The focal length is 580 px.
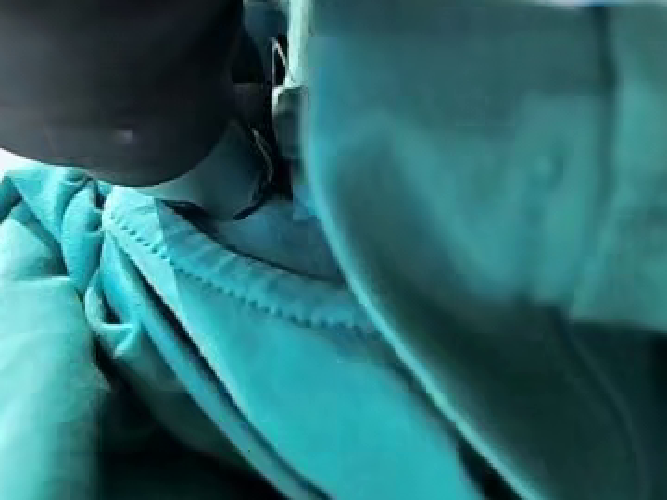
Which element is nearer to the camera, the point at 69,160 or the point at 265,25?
the point at 69,160

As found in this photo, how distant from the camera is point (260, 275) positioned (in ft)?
0.303

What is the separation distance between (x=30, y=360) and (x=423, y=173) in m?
0.077

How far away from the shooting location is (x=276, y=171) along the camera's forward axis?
102 mm

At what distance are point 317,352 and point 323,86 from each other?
0.130ft

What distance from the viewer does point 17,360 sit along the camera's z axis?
0.344 feet

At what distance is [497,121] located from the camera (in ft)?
0.268

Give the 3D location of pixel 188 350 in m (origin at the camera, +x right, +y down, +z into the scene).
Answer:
(-0.024, 0.016, 0.096)

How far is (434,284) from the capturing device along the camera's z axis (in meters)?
0.083

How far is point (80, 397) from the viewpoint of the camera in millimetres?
100

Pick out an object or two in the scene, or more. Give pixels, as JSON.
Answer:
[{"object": "teal cloth", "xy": [488, 295]}]

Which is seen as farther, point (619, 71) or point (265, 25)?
point (265, 25)

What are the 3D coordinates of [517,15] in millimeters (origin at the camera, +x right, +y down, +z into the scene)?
(26, -33, 81)

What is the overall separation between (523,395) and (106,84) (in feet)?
0.220

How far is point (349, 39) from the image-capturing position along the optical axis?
0.081 metres

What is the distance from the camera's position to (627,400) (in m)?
0.088

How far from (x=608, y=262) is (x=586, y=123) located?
0.019 m
